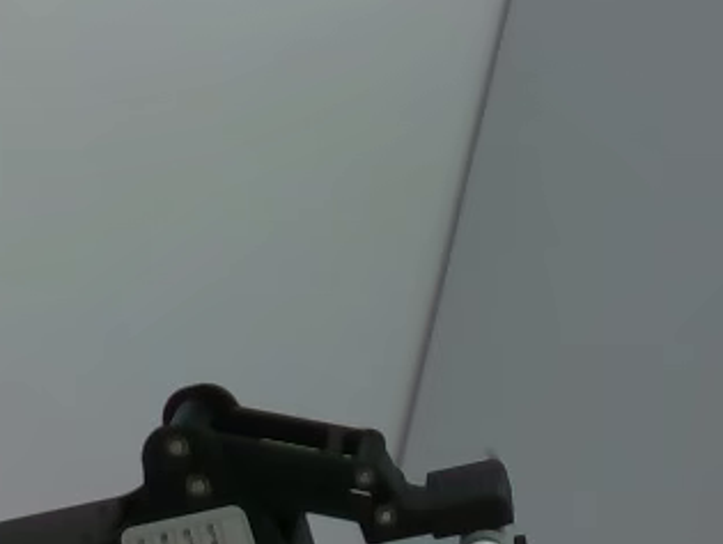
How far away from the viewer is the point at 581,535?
748 millimetres

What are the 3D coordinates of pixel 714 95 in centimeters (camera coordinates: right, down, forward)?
(19.4, -9.8, 78.4)

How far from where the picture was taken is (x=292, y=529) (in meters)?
0.29

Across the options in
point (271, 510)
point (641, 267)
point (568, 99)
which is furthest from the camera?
point (568, 99)

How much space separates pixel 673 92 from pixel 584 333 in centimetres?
14.8

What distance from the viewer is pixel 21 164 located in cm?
81.2

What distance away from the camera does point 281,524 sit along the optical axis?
0.924 feet

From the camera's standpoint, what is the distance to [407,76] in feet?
3.09

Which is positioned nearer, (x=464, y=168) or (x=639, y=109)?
(x=639, y=109)

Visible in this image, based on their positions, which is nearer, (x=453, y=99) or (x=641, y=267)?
(x=641, y=267)

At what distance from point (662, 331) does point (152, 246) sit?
0.987ft

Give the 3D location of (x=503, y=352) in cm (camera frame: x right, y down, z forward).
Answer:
(8.5, 4.8, 85.1)

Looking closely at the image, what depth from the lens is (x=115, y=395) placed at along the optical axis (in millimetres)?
821

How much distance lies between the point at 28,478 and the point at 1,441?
26mm

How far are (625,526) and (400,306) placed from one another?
241 millimetres

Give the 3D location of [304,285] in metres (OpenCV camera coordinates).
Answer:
(-0.036, 0.009, 0.887)

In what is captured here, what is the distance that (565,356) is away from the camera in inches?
31.73

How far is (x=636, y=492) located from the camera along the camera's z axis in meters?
0.73

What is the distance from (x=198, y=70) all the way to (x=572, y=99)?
237 millimetres

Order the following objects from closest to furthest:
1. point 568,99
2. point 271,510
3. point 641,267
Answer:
1. point 271,510
2. point 641,267
3. point 568,99

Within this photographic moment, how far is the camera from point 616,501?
2.423 feet

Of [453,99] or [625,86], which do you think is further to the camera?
[453,99]

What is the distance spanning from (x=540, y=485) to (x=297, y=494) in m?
0.53
